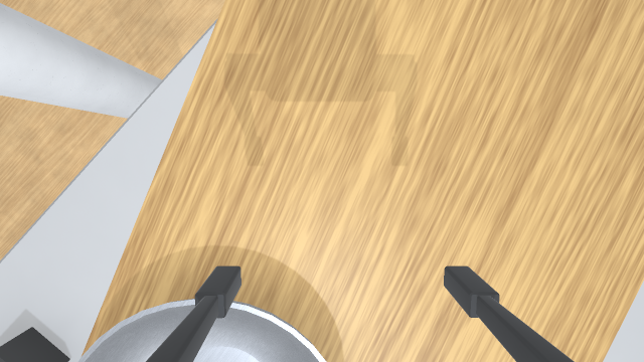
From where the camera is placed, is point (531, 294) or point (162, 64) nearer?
point (531, 294)

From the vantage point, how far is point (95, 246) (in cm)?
24.6

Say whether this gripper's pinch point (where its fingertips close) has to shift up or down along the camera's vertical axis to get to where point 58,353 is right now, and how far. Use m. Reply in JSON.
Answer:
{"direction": "down", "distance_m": 0.077}

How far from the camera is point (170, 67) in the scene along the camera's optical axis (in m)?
0.93

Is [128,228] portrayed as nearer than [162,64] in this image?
Yes

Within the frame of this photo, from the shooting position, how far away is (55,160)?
0.95m

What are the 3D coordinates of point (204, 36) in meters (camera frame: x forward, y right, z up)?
(0.237, -0.075, 0.092)

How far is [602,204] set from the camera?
25.0 centimetres

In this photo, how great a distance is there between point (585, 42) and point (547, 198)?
10.4 centimetres

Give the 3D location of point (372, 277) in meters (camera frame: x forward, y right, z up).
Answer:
(0.251, 0.034, -0.065)

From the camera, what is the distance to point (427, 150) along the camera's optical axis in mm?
245

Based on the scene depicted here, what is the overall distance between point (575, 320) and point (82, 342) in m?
0.34

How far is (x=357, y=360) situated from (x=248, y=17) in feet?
0.79

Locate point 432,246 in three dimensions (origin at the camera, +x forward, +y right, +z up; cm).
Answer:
(25.0, 7.4, -4.4)

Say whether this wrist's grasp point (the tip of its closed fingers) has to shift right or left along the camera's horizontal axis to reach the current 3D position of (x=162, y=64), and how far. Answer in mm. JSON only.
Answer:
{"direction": "left", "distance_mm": 410}

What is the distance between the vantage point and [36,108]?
0.94 m

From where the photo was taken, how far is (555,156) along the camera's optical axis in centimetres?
24.7

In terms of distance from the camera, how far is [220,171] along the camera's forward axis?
243 millimetres

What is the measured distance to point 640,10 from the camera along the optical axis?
241 mm

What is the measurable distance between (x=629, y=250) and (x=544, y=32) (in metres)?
0.16

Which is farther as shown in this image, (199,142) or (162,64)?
(162,64)

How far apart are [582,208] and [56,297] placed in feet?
1.17

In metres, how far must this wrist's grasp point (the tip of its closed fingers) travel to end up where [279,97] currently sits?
0.14

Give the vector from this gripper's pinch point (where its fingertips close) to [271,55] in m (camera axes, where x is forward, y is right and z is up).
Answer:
(0.093, -0.041, 0.118)

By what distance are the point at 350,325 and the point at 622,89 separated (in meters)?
0.24
